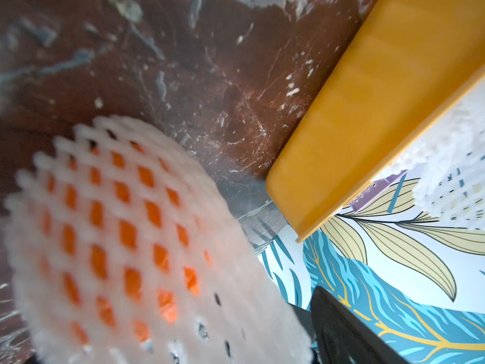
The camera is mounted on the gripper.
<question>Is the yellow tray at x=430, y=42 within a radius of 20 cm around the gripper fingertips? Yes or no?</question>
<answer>yes</answer>
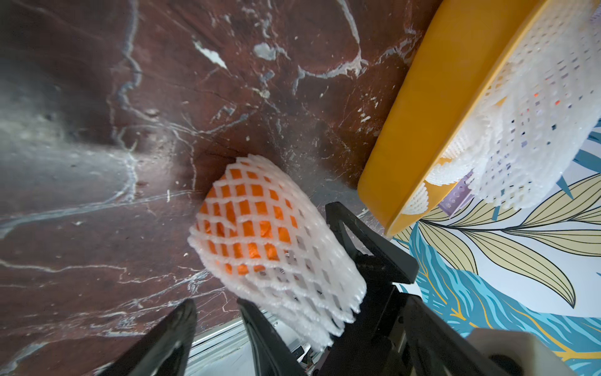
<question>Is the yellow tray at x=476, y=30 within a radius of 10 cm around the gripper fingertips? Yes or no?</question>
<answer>no</answer>
